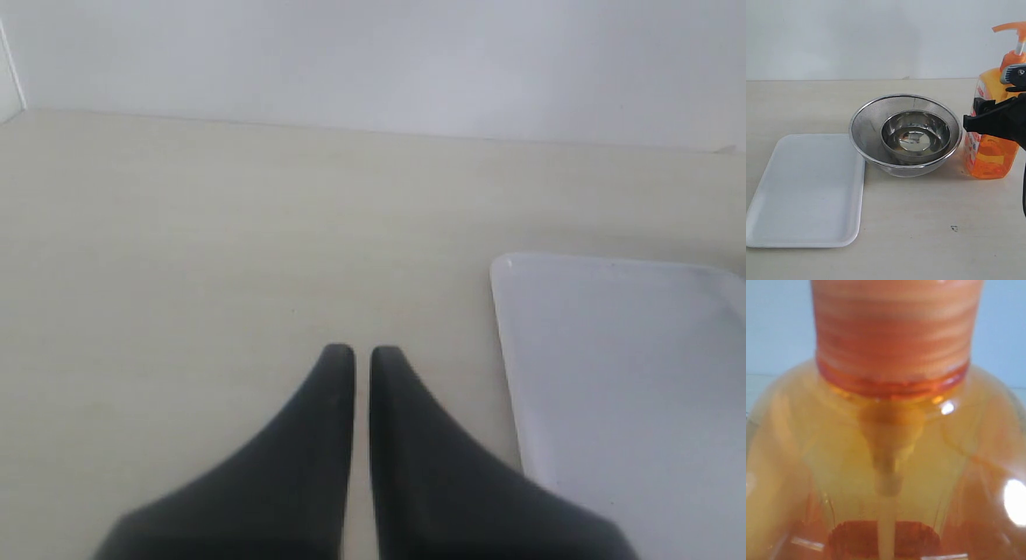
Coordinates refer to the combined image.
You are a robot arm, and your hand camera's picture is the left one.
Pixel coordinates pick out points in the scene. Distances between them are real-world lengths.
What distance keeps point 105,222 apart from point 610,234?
1.458 feet

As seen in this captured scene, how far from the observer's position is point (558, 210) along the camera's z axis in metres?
0.546

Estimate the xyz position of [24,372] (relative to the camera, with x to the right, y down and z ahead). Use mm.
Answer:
(-213, 73, 357)

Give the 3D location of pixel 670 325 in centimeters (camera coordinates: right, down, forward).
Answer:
(21.1, 5.1, 40.8)

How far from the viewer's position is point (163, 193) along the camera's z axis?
21.70 inches

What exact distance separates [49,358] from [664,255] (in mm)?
470

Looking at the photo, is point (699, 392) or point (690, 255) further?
point (690, 255)

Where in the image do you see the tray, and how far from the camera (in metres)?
[629,373], 0.368 metres

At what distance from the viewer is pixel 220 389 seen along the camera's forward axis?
1.148 ft

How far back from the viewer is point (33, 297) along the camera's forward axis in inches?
16.41

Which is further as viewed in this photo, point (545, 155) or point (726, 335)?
point (545, 155)

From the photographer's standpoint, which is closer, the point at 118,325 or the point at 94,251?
the point at 118,325

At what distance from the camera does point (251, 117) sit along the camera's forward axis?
2.301 ft

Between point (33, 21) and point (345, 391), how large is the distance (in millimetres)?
735

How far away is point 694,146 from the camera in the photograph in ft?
2.188

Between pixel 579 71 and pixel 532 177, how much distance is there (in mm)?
132

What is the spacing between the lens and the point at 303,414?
0.086 m

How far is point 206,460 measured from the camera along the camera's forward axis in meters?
0.309
